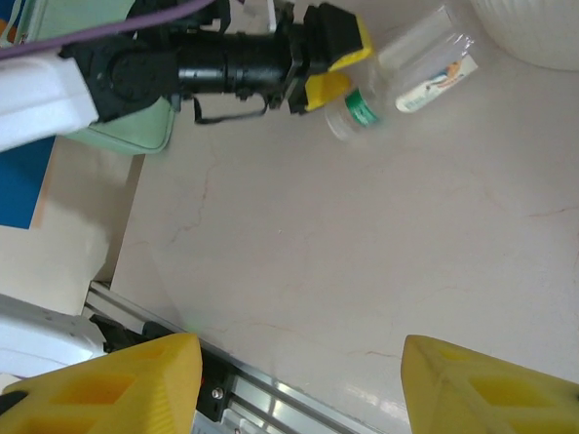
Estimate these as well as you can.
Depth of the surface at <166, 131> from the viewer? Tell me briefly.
Estimated at 65.9 cm.

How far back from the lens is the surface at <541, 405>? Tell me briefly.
Looks like 6.3 cm.

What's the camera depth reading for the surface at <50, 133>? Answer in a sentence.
The depth is 29.0 cm.

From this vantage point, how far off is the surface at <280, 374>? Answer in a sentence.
The depth is 43.1 cm.

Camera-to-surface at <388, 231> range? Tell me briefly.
38.5 cm or so.

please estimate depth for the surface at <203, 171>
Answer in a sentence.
It's about 59.3 cm away.

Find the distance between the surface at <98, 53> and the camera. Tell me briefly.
27.9 cm, roughly.

